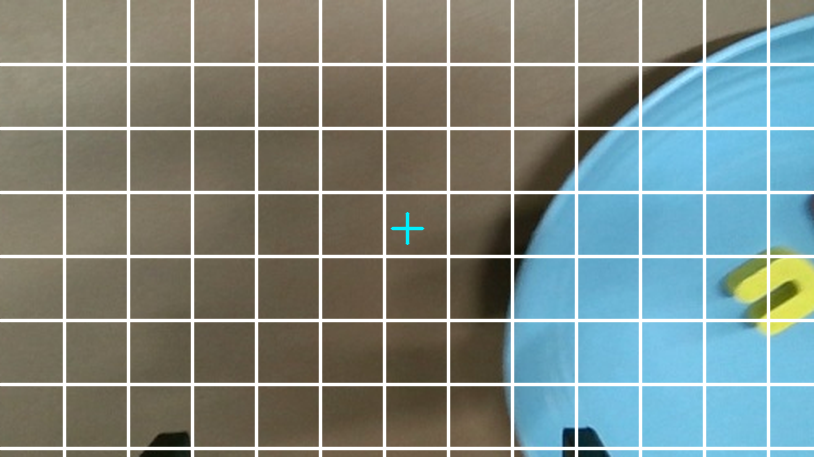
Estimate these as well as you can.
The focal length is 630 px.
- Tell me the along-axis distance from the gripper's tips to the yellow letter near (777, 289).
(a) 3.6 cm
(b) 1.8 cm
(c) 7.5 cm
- a
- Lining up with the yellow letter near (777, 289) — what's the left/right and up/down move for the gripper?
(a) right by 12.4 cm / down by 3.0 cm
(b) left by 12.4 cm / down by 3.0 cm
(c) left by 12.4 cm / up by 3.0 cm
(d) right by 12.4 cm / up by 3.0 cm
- d
